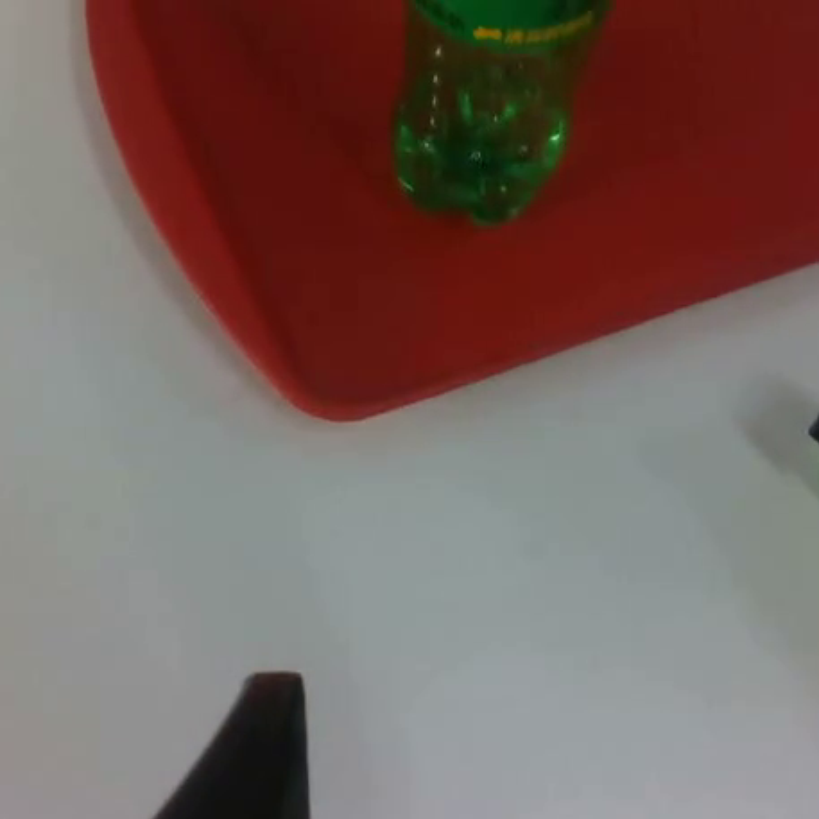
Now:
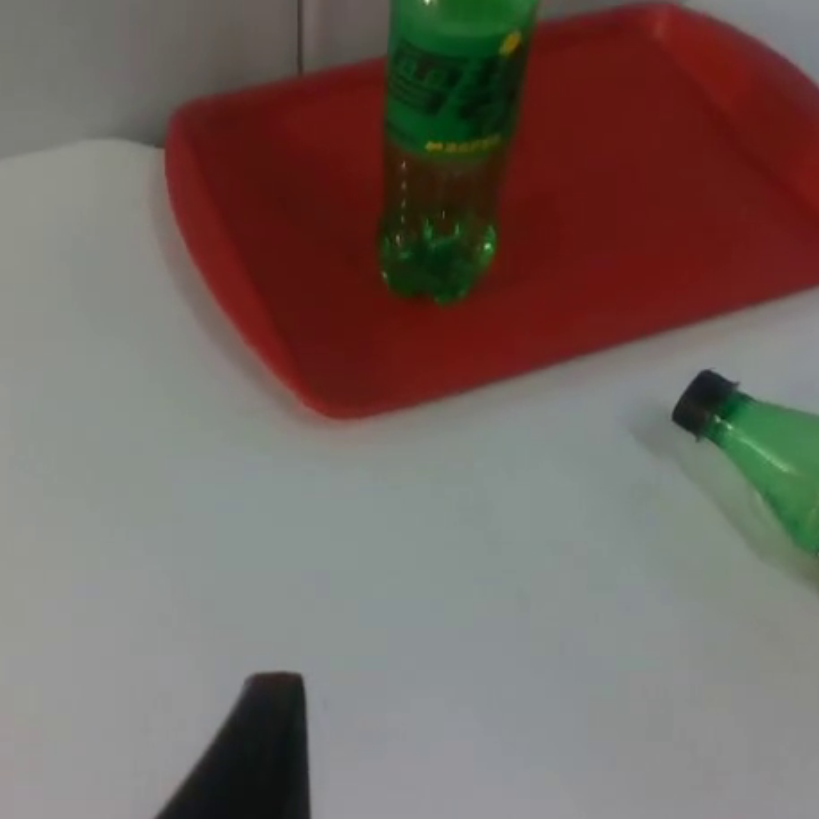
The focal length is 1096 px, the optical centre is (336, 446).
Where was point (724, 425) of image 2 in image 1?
out of view
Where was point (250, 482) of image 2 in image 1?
[218, 513]
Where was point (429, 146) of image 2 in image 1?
[479, 33]
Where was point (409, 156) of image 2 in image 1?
[448, 40]
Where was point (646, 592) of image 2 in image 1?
[756, 683]
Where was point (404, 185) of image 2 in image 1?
[438, 76]
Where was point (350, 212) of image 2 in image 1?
[359, 73]
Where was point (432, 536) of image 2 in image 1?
[467, 597]
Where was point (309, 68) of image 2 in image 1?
out of view
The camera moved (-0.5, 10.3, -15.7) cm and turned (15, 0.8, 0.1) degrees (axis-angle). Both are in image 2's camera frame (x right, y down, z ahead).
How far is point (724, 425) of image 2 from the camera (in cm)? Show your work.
Match in image 1: out of view, so can't triangulate
Estimated depth ≈ 49.4 cm
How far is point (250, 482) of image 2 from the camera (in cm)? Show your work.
Match in image 1: (218, 513)
Lens distortion: small
Without the rotation = (218, 513) rotated by (-15, -0.8, -0.1) degrees = (196, 813)
Shift in y = 813 - 482 = 331 px
Pixels from centre = 813 - 446 = 367 px
Depth = (focal length * move down - pixels from centre * move ahead) / shift = (1096 * 10.3 - 367 * (-15.7)) / 331 = (11288.8 - (-5761.9)) / 331 = 17050.7 / 331 = 51.5 cm
